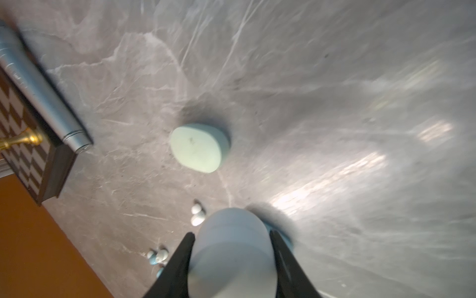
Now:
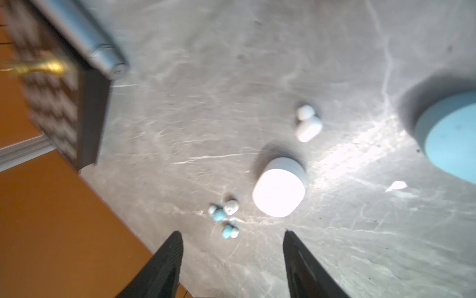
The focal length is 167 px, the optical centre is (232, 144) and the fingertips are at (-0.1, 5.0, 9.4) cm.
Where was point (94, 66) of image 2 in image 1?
[66, 141]
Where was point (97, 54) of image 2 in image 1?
[70, 137]
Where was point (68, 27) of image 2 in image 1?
[50, 117]
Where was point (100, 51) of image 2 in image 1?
[73, 136]
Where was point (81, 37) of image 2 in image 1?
[60, 125]
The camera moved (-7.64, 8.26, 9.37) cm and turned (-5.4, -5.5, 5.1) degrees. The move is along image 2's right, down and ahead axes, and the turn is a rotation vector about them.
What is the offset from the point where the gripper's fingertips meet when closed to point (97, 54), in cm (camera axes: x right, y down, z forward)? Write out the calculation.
In image 1: (70, 137)
Lens distortion: small
Without the rotation = (70, 137) rotated by (5.4, 5.5, -5.1) degrees = (97, 135)
Shift in y = 135 - 54 = 81 px
Pixels from centre = 135 - 144 = -9 px
Depth = (focal length * move down - pixels from centre * move ahead) / shift = (167 * 8.26 - (-9) * 9.37) / 81 = (1379.42 - (-84.33)) / 81 = 1463.75 / 81 = 18.1 cm
Right of the camera ~ -14.7 cm
Down from the camera ~ -9.1 cm
Offset = (right, down, depth) - fingertips = (-14.7, -9.1, 18.1) - (-0.1, 5.0, 9.4) = (-14.6, -14.1, 8.7) cm
Would closing now pinch that exact spot? no
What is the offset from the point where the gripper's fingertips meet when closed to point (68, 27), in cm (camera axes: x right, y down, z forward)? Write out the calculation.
In image 1: (50, 117)
Lens distortion: small
Without the rotation = (50, 117) rotated by (5.4, 5.5, -5.1) degrees = (77, 118)
Shift in y = 118 - 27 = 91 px
Pixels from centre = 118 - 144 = -26 px
Depth = (focal length * move down - pixels from centre * move ahead) / shift = (167 * 8.26 - (-26) * 9.37) / 91 = (1379.42 - (-243.62)) / 91 = 1623.04 / 91 = 17.8 cm
Right of the camera ~ -17.5 cm
Down from the camera ~ -11.7 cm
Offset = (right, down, depth) - fingertips = (-17.5, -11.7, 17.8) - (-0.1, 5.0, 9.4) = (-17.4, -16.7, 8.4) cm
Would closing now pinch that exact spot? no
